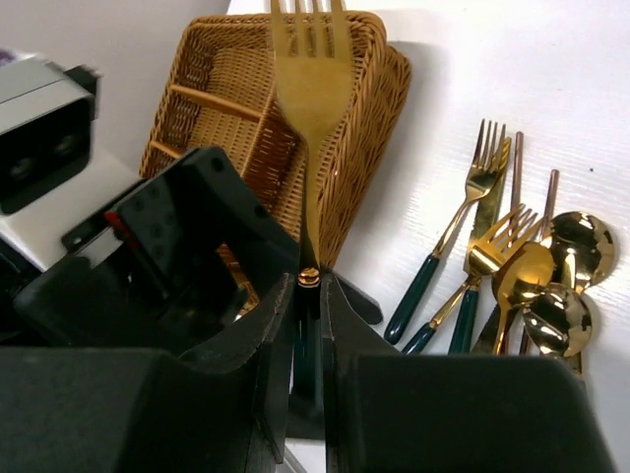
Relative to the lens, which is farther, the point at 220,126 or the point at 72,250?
the point at 220,126

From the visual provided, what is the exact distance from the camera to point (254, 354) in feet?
0.240

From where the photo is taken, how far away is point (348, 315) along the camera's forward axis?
100mm

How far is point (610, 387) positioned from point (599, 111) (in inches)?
6.75

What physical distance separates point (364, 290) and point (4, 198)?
0.890ft

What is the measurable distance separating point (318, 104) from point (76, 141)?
99 mm

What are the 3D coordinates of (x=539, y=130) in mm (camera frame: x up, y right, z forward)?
(73, 153, 272)

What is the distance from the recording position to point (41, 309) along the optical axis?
12.5 cm

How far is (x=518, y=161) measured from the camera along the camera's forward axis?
0.277 m

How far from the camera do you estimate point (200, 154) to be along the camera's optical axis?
0.187m

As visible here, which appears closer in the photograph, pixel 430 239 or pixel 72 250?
pixel 72 250

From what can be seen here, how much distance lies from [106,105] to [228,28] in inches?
10.58

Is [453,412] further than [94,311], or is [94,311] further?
[94,311]

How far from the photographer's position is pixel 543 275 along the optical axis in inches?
9.62

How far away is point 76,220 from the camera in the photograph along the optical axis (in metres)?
0.158

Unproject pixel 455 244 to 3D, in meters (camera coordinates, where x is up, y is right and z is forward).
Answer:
(-0.009, 0.103, 0.302)

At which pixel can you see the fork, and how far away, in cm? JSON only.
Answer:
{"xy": [314, 89], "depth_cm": 12.3}

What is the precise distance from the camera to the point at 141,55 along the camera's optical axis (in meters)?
0.619
